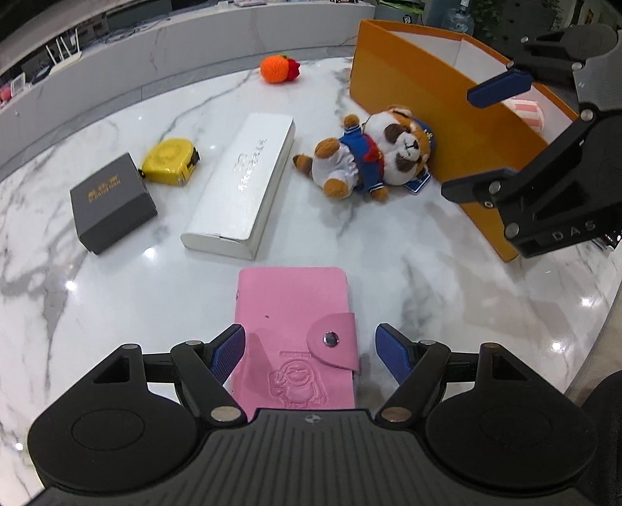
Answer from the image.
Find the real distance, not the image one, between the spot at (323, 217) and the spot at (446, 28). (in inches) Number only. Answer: 102.7
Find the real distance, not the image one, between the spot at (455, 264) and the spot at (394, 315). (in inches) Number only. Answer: 3.0
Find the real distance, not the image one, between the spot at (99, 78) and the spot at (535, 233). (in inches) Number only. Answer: 66.4
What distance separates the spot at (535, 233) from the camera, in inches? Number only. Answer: 3.6
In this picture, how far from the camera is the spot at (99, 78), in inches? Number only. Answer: 36.9
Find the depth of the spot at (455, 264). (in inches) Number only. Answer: 9.0
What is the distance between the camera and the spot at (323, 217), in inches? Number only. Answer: 9.6
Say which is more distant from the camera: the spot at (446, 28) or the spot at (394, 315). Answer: spot at (446, 28)
